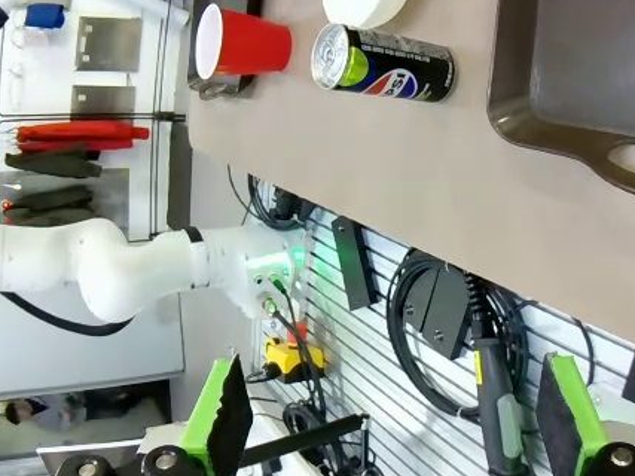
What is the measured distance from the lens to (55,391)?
4.202m

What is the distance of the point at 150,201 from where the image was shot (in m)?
4.192

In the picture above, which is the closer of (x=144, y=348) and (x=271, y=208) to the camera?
(x=271, y=208)

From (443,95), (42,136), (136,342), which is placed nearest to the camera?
(443,95)

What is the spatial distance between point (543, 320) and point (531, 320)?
0.017 metres

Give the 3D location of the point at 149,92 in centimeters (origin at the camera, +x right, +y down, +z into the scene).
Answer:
(-132.3, -110.4, 395.9)

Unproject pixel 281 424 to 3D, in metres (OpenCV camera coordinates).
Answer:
(-0.077, 0.373, 1.040)

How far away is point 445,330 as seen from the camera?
665 mm

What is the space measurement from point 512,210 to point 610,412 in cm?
25.7

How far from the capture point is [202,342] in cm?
413.0

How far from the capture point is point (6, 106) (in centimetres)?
347.9

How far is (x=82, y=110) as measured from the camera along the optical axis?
376.9 cm

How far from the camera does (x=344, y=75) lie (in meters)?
0.387

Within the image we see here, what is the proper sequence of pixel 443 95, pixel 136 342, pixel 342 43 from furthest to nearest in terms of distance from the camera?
pixel 136 342 → pixel 443 95 → pixel 342 43

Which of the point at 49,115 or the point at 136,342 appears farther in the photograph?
the point at 136,342

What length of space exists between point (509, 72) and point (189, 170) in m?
4.079

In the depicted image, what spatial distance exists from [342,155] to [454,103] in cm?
18.1

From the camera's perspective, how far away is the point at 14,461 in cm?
392.9

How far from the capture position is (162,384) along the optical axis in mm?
4706

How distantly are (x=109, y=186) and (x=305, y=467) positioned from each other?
139.62 inches

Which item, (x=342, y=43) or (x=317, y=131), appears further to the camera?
(x=317, y=131)

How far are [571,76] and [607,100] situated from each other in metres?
0.035

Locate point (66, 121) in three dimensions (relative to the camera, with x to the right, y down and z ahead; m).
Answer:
(-1.911, -0.850, 3.712)
